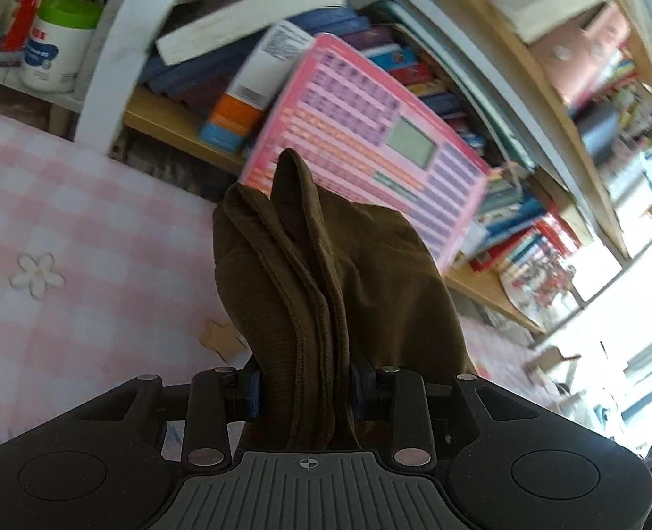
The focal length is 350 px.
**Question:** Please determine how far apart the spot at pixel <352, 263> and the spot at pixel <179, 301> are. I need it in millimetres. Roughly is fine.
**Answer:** 138mm

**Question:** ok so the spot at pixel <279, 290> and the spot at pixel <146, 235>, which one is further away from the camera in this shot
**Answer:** the spot at pixel <146, 235>

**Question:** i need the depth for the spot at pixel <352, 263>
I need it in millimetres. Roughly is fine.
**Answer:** 167mm

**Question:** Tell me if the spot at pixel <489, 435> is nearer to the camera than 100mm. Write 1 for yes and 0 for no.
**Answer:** 1

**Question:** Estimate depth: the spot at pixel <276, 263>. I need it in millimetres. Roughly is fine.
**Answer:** 127mm

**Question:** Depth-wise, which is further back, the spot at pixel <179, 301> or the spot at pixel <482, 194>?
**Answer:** the spot at pixel <482, 194>

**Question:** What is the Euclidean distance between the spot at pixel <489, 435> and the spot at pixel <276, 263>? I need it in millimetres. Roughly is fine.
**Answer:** 91mm

